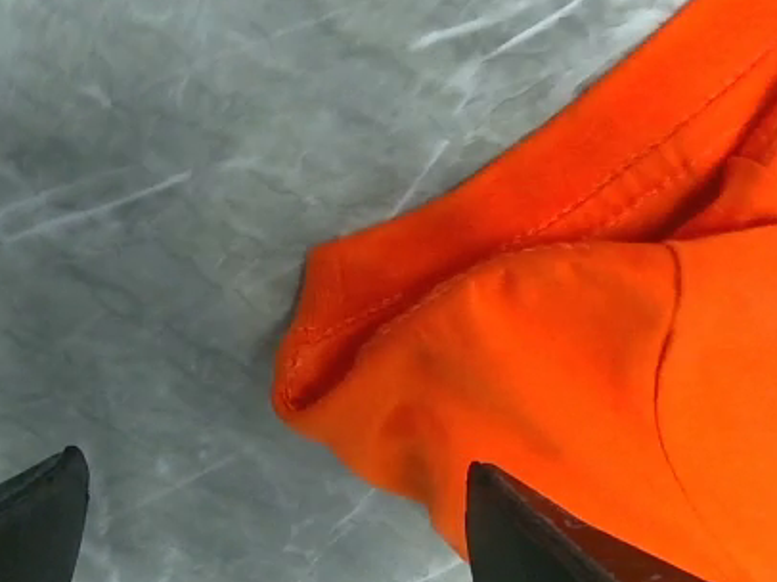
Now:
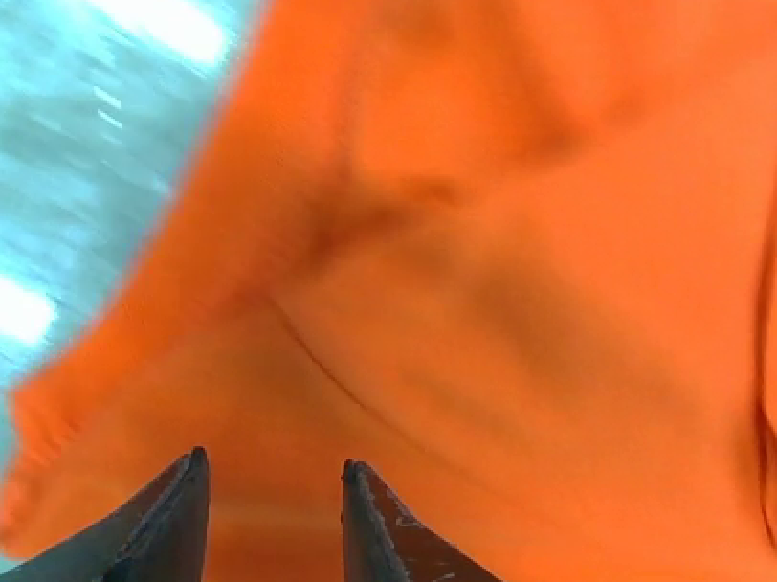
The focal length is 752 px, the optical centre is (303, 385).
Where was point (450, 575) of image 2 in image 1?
on the gripper
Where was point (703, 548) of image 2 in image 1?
out of view
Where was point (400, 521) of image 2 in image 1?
on the gripper
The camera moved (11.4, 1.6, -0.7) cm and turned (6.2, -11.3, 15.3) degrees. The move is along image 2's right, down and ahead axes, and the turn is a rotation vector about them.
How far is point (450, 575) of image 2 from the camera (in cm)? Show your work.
In image 1: it moves with the camera, so can't triangulate
Estimated depth ~ 8.8 cm
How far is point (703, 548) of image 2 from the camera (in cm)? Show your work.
In image 1: out of view, so can't triangulate
Estimated depth ~ 20.6 cm
